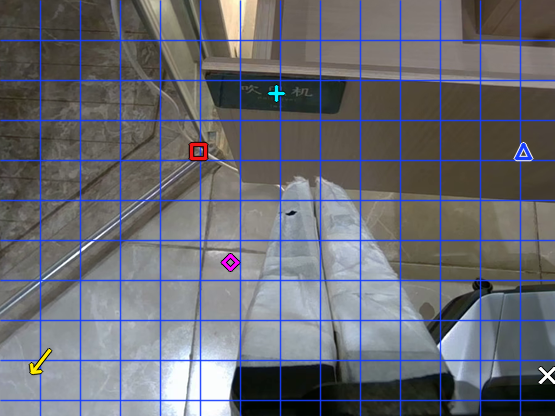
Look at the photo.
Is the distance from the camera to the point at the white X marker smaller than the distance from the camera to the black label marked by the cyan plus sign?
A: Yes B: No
B
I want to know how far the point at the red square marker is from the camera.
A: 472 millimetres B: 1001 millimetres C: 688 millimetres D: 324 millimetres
C
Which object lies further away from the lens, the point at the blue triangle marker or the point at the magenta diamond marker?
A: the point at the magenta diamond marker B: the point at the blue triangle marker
A
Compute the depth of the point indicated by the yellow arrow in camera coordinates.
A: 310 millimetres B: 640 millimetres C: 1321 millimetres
B
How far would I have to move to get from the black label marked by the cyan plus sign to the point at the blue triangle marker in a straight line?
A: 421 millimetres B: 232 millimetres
B
